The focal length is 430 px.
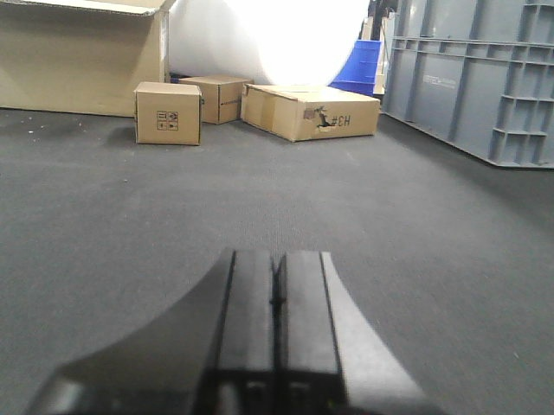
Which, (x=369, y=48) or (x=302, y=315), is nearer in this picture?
(x=302, y=315)

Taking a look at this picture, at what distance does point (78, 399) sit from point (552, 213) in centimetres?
70.2

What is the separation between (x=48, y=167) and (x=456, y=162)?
2.354 feet

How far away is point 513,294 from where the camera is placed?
1.311 feet

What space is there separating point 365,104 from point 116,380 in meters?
0.965

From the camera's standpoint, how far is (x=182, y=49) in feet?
3.748

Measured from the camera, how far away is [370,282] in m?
0.401

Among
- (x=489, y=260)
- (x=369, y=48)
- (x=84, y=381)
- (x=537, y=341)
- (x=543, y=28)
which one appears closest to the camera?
(x=84, y=381)

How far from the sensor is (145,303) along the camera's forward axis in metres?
0.342

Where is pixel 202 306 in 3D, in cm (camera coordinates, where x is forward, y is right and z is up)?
(9.2, -1.3, -2.5)

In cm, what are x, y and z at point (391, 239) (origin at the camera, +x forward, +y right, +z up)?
(49.1, 14.4, -5.9)

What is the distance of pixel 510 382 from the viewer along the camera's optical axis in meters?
0.291

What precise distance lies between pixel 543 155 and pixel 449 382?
0.679m

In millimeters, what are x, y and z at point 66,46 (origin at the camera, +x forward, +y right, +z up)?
(919, -425, 303)

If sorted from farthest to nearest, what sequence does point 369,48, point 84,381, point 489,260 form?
point 369,48 > point 489,260 > point 84,381

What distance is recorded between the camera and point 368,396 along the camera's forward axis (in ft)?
0.213

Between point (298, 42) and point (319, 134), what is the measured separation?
32.6 centimetres

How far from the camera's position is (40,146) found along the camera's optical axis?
0.722 m

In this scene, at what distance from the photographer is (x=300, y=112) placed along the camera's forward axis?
0.881m

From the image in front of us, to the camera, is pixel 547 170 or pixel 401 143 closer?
pixel 547 170

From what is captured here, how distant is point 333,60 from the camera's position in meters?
1.282

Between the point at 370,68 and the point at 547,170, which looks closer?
the point at 547,170

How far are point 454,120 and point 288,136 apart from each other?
1.189ft
